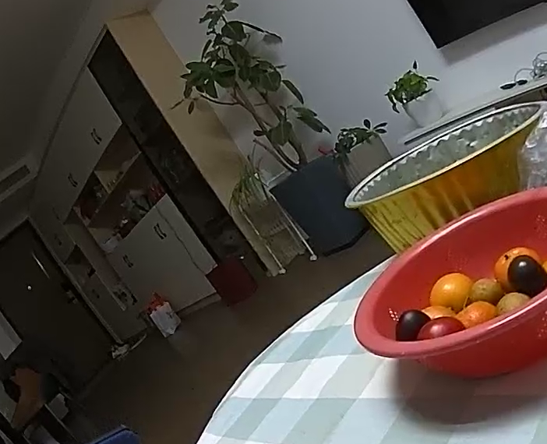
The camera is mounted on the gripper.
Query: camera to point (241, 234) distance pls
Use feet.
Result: 11.5 feet
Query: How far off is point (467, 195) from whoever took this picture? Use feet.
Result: 1.3 feet
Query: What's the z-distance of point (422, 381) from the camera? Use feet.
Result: 1.0 feet
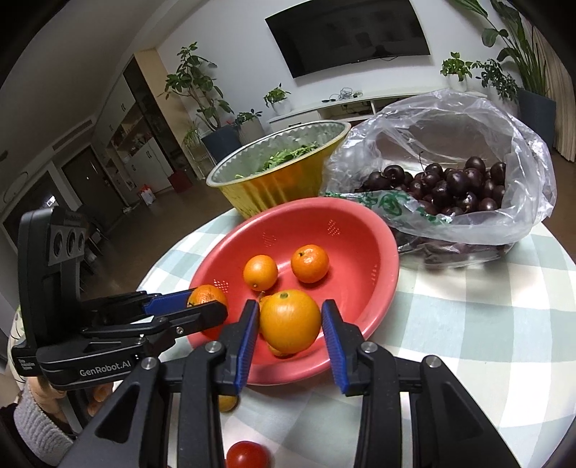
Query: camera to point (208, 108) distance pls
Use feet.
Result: 6.5 feet
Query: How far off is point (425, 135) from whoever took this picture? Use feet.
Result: 0.7 feet
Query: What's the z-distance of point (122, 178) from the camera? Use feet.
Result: 12.3 feet
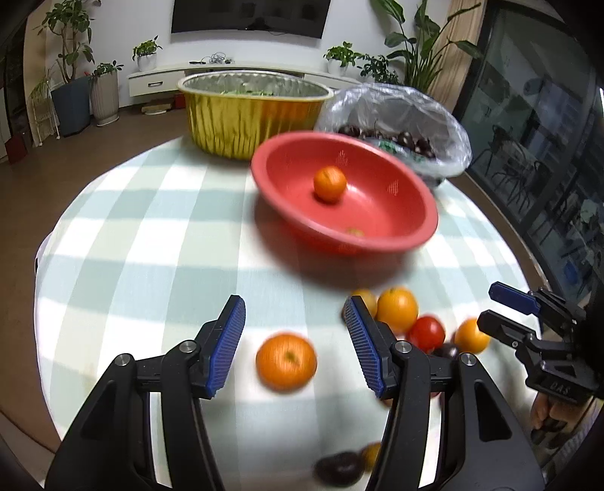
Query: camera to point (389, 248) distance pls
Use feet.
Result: 0.5 feet
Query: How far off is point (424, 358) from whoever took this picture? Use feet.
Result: 0.2 feet
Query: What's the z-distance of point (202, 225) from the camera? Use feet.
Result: 0.7 feet
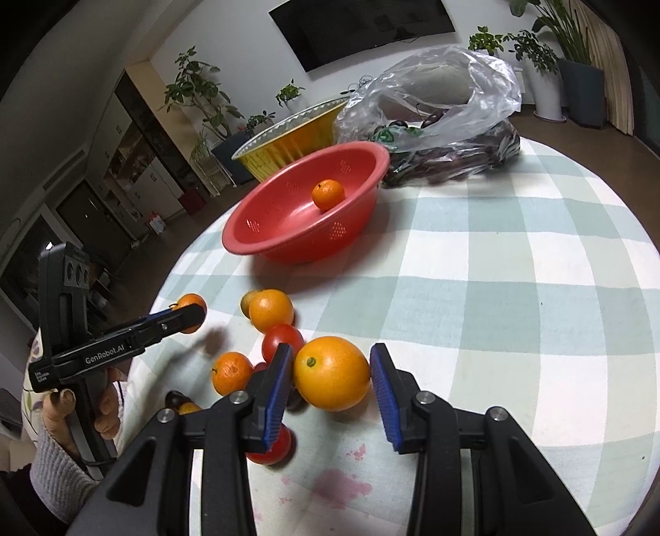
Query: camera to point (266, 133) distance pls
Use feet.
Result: 1.5 feet
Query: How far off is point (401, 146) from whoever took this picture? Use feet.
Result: 0.8 feet
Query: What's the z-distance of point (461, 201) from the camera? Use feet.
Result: 0.7 feet
